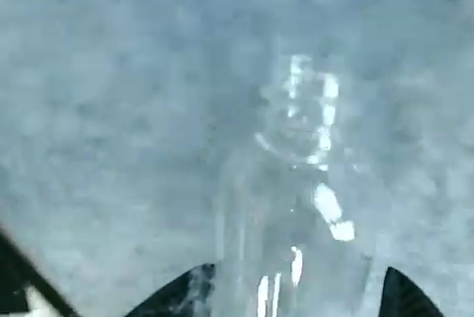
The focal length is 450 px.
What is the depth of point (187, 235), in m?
0.144
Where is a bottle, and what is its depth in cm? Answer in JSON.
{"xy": [293, 256], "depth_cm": 13.5}
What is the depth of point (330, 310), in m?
0.146
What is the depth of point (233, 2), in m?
0.107
